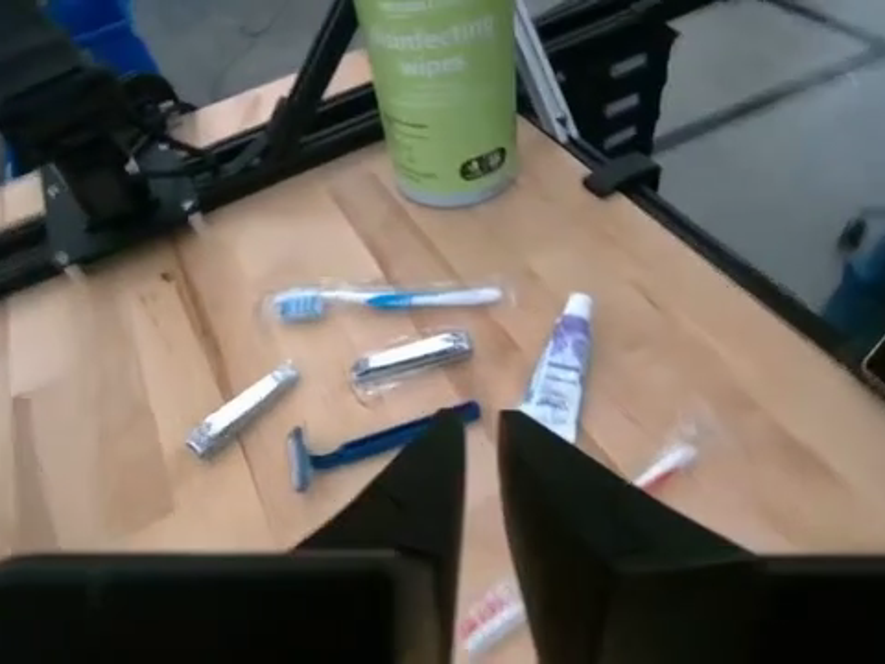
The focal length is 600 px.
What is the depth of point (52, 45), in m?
0.403
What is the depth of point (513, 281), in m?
0.426
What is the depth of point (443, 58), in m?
0.386
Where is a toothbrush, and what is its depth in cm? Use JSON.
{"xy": [299, 305], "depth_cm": 42.9}
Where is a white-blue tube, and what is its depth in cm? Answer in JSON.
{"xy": [554, 399], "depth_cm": 35.2}
